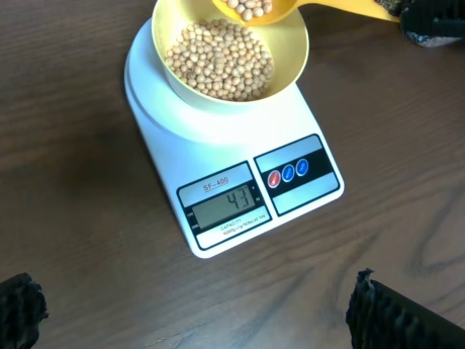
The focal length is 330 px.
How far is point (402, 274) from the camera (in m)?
0.299
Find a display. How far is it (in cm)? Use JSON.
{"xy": [235, 201], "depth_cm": 27.8}
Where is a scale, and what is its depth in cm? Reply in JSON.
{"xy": [247, 166], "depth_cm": 28.2}
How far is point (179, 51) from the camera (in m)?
0.271
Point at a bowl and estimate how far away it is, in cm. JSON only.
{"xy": [287, 34], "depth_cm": 26.7}
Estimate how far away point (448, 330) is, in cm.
6.6
